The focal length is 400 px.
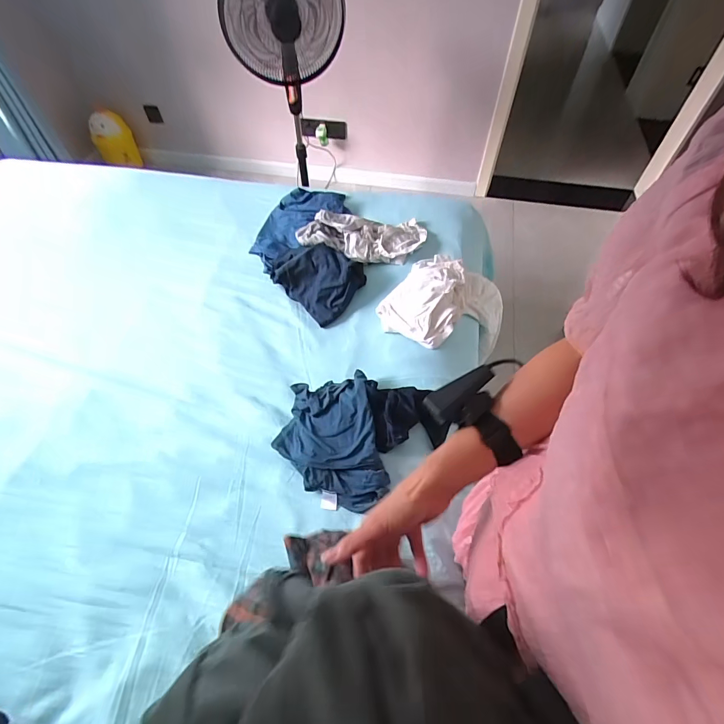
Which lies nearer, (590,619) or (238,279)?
(590,619)

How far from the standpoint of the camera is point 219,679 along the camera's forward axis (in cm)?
22.6

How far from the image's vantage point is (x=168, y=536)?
0.715 m

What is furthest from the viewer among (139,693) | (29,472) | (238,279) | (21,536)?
(238,279)

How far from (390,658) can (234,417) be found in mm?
707

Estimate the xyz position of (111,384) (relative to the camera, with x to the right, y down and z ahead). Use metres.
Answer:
(-0.554, 0.049, 0.887)

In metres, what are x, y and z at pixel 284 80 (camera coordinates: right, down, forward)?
(-0.256, -0.924, 1.319)

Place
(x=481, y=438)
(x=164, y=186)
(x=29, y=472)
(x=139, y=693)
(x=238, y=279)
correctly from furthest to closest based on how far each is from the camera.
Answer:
1. (x=164, y=186)
2. (x=238, y=279)
3. (x=29, y=472)
4. (x=139, y=693)
5. (x=481, y=438)

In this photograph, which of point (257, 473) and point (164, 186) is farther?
point (164, 186)

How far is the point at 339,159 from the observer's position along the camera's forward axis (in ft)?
7.062

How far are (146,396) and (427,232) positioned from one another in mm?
828

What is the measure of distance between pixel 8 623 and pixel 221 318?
661 mm

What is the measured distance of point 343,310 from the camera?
0.993 meters

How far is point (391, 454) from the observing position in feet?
2.565

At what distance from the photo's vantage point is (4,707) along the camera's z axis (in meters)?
0.589

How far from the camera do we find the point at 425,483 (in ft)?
1.233

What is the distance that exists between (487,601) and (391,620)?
181mm

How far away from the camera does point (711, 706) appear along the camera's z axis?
120 mm

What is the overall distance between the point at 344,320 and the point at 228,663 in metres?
0.792

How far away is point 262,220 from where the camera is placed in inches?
47.68

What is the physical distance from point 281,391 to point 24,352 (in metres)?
0.610

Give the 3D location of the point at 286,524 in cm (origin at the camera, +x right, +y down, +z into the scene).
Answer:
(-13.7, 29.5, 72.7)
